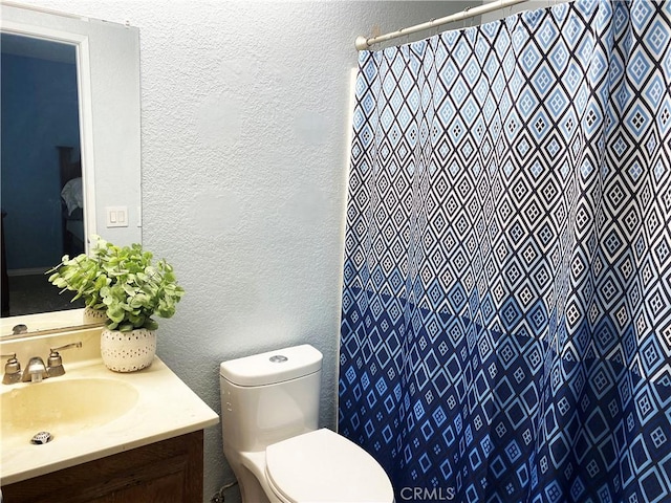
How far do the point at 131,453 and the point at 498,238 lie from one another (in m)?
1.16

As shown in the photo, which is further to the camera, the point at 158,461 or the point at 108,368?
the point at 108,368

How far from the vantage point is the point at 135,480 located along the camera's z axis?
1151 millimetres

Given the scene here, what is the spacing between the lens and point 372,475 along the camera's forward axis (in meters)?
1.56

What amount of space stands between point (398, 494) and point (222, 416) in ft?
2.51

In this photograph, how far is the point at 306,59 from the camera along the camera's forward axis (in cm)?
183

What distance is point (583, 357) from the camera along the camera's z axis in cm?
133

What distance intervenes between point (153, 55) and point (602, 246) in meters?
1.44

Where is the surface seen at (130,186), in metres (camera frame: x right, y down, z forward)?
(-0.65, -0.21, 1.54)

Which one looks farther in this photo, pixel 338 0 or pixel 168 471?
pixel 338 0

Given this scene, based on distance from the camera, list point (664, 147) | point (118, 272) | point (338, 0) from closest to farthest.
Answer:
point (664, 147)
point (118, 272)
point (338, 0)

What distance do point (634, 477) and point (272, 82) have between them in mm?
1643

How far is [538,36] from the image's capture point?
136 centimetres

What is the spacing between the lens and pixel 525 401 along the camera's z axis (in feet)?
4.88

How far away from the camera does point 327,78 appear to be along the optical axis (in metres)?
1.91

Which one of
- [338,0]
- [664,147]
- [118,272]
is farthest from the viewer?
[338,0]

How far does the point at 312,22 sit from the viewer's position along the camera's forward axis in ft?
6.00

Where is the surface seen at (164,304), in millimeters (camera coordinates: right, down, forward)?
(-504, 156, 1418)

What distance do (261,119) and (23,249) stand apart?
873mm

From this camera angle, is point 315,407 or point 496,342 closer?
point 496,342

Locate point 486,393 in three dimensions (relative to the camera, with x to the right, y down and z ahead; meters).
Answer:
(0.49, 0.46, 1.58)

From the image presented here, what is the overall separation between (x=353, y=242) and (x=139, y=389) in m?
1.02

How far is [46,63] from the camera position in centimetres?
135
